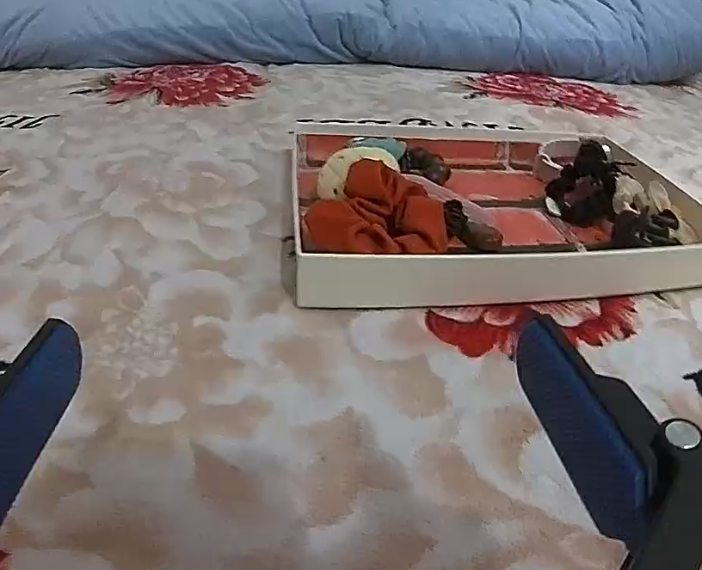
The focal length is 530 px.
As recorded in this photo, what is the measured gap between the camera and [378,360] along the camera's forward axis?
26.5cm

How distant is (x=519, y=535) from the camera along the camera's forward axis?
178 millimetres

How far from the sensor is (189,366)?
0.818ft

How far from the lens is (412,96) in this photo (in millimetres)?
697

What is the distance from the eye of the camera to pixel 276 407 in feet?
0.765

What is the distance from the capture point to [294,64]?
85.5cm

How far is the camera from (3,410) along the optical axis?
7.5 centimetres

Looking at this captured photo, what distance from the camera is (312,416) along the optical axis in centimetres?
23.0

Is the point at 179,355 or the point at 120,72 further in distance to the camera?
the point at 120,72

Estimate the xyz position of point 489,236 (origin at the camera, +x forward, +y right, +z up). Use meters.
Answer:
(0.354, 0.094, 0.030)

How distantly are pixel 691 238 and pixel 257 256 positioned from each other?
0.338 meters

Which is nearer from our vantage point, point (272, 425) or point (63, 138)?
point (272, 425)

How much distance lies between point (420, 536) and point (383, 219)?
0.647 ft

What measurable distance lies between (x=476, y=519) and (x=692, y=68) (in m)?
1.044

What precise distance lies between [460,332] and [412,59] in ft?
2.297

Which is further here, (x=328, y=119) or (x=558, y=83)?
(x=558, y=83)

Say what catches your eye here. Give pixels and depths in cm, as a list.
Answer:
- floral blanket (209, 487): 19.2 cm

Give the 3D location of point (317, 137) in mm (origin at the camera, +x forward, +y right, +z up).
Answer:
(470, -30, 133)
